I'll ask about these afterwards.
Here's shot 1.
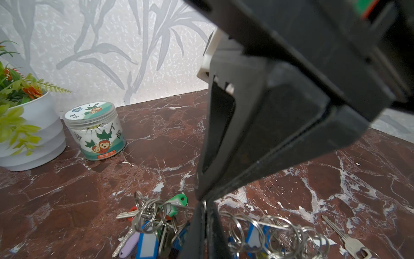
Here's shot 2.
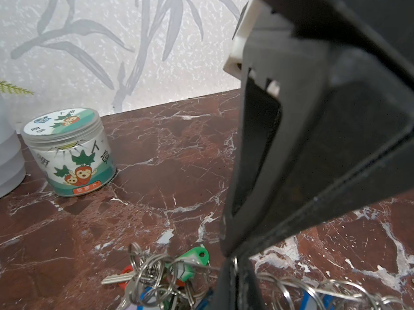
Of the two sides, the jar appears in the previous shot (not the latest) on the left.
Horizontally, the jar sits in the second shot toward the left.
